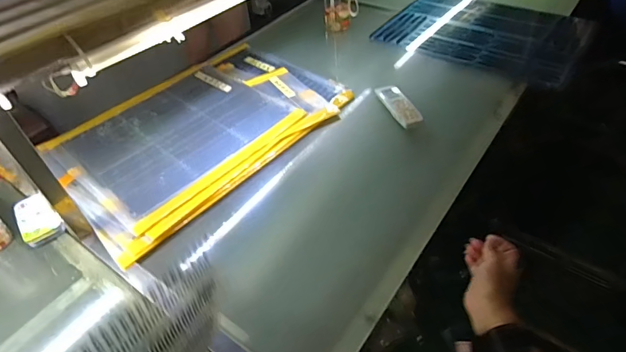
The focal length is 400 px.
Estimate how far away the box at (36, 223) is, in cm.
73.4
